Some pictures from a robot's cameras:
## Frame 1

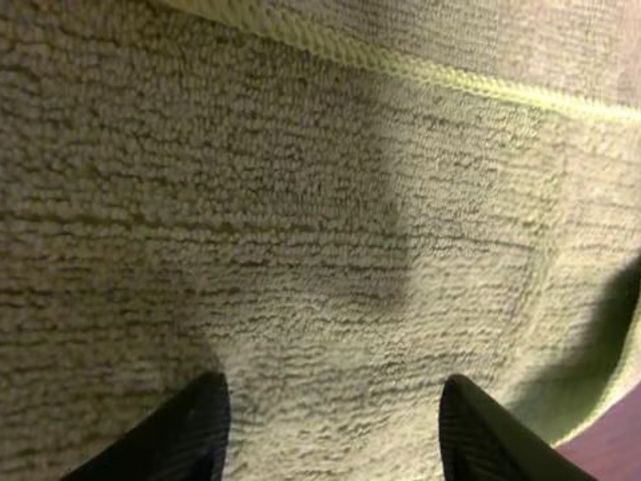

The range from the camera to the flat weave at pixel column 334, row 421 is 11.8 cm.
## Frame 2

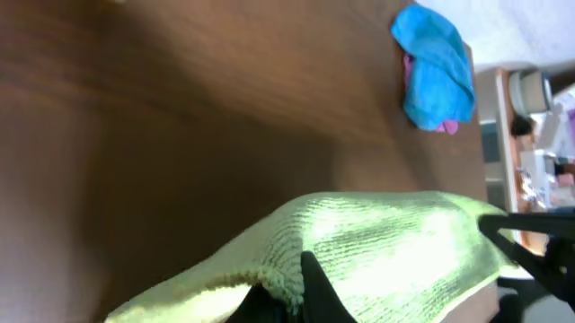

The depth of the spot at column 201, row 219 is 28.4 cm.
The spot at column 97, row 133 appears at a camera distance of 23.3 cm.
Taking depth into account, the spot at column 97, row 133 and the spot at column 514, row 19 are 106.4 cm apart.
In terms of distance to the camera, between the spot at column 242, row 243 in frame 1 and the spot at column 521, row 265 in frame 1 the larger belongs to the spot at column 521, row 265 in frame 1.
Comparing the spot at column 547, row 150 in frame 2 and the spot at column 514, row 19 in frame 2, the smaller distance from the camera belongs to the spot at column 514, row 19 in frame 2.
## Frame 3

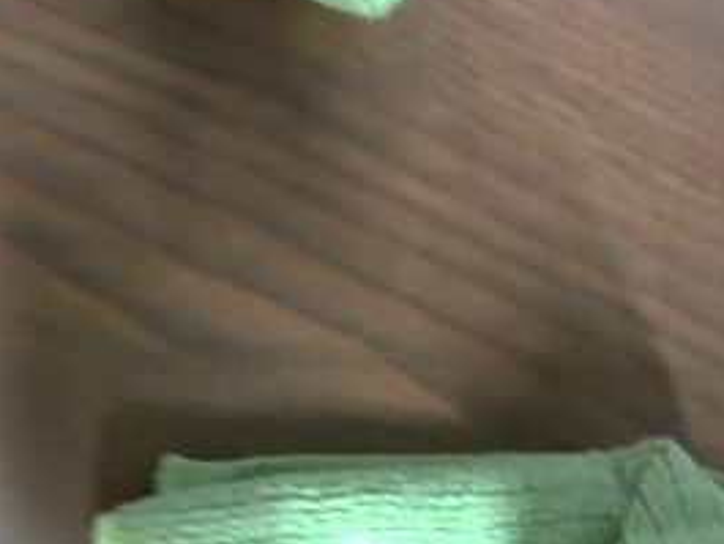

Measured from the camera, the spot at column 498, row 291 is 25.7 cm away.
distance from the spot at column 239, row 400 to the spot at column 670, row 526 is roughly 10.3 cm
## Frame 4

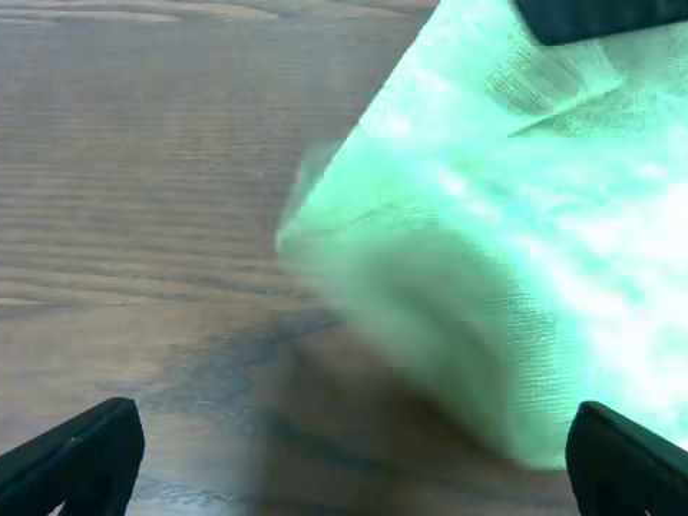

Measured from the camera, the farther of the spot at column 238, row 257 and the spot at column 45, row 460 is the spot at column 238, row 257.
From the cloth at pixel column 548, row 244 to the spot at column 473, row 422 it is 8.6 cm.
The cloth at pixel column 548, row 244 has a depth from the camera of 20.7 cm.
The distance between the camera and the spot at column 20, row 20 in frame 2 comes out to 20.8 cm.
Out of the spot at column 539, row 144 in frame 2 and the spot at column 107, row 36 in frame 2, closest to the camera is the spot at column 107, row 36 in frame 2.
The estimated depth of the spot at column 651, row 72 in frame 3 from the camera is 29.2 cm.
